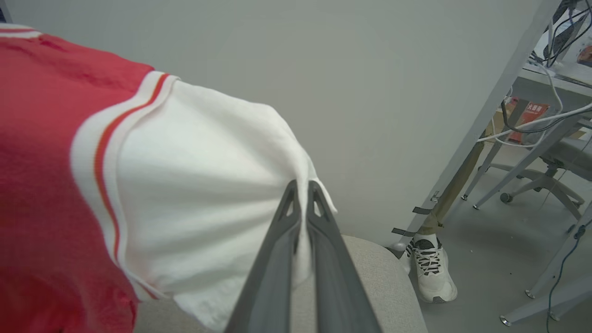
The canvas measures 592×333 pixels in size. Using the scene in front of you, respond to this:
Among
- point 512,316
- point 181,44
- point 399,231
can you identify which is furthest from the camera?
point 512,316

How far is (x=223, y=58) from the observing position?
487 millimetres

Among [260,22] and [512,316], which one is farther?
[512,316]

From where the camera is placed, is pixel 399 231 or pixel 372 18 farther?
pixel 399 231

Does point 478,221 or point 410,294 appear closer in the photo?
point 410,294

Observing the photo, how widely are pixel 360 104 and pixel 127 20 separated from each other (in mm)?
542

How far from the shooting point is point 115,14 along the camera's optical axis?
0.478m

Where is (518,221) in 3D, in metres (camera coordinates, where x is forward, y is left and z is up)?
(1.290, -1.316, -0.329)

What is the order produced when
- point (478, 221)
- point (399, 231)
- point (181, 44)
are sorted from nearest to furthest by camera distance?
1. point (181, 44)
2. point (399, 231)
3. point (478, 221)

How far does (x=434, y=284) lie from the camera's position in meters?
0.736

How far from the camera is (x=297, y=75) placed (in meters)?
0.476

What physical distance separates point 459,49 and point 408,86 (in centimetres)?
10.0

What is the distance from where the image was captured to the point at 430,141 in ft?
1.638

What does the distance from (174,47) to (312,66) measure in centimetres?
31.2

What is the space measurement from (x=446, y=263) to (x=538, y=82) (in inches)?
24.57

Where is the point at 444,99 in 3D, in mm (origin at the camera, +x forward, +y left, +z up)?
(447, -297, 133)

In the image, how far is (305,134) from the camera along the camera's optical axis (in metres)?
0.547

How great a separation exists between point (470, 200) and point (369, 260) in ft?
4.450

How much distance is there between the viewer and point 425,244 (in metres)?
0.793

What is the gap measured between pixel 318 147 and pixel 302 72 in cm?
17.7

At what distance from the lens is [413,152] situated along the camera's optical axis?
0.522m

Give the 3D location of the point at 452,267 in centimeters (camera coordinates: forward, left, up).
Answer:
(96.6, -68.0, -44.1)

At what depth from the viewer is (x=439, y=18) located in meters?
0.377
